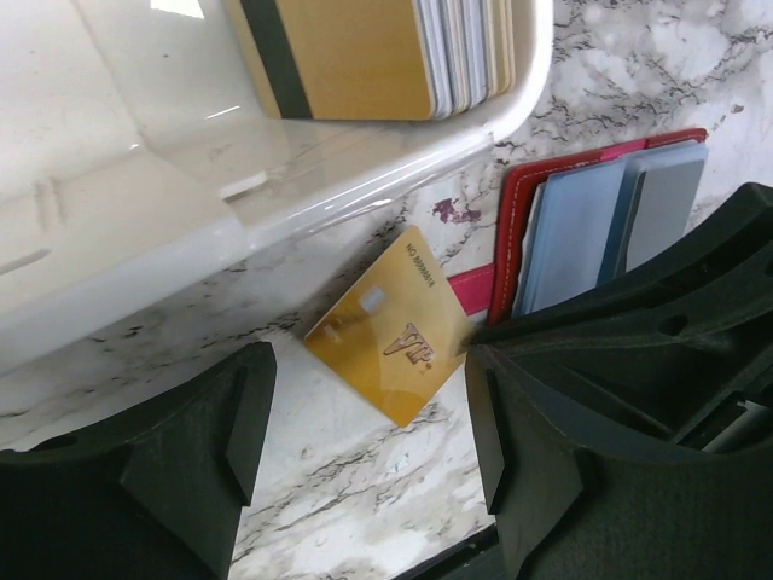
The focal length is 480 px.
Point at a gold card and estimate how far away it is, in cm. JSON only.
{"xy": [393, 337], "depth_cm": 17.7}
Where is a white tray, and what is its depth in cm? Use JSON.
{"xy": [149, 175], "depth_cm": 9.0}
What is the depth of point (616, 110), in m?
0.213
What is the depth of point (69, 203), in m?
0.085
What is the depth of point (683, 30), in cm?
21.8
